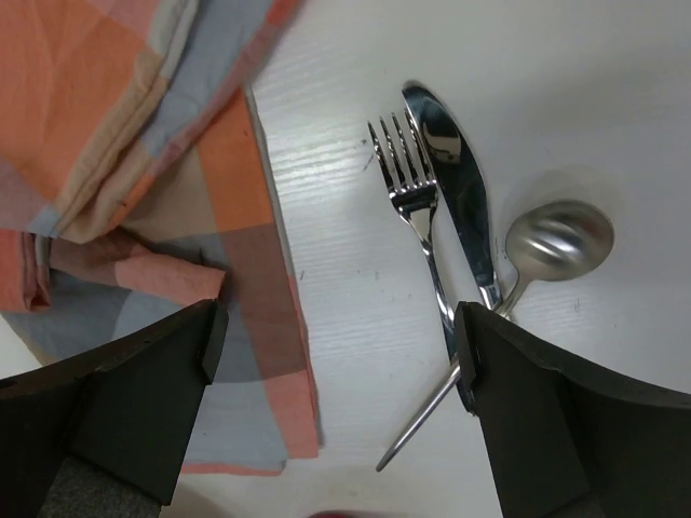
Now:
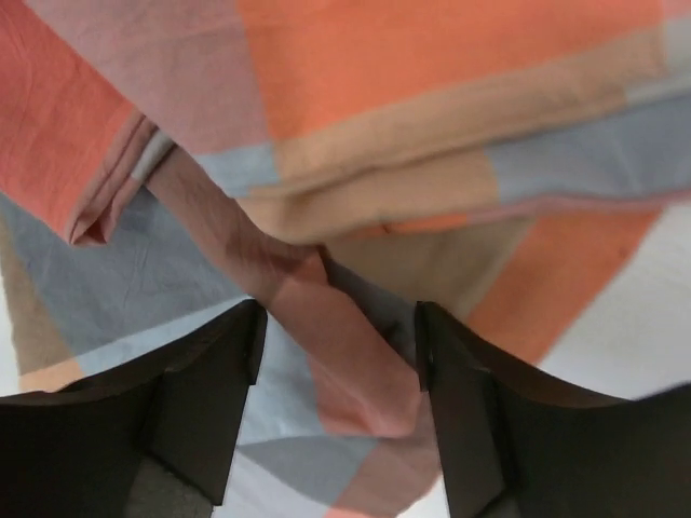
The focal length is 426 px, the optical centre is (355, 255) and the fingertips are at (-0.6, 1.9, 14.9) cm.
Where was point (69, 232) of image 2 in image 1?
[25, 307]
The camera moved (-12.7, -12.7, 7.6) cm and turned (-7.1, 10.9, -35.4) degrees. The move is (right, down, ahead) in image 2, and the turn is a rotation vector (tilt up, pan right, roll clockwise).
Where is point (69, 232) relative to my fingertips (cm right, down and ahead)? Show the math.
Match in image 1: (25, 307)
Lens distortion: small
Corrected for the turn = (25, 307) rotated by (7.1, -10.9, 35.4) degrees = (-78, -11)
Shift in y = -11 - 232 = -243 px
Pixels from centre = -11 - 255 = -266 px
Depth = (focal length * move down - pixels from centre * move ahead) / shift = (426 * (-12.7) - (-266) * 7.6) / (-243) = (-5410.2 - (-2021.6)) / (-243) = -3388.6 / (-243) = 13.9 cm
Right of the camera = (x - centre x) * depth / focal length = (69 - 355) * 13.9 / 426 = -9.3 cm
Down from the camera = (y - centre y) * depth / focal length = (232 - 255) * 13.9 / 426 = -0.8 cm
From the fingertips = (right, down, depth) - fingertips = (-9.3, -0.8, 13.9) - (-0.6, 1.9, 14.9) = (-8.7, -2.7, -1.0) cm
If I closed now, would that point be between the fingertips? no
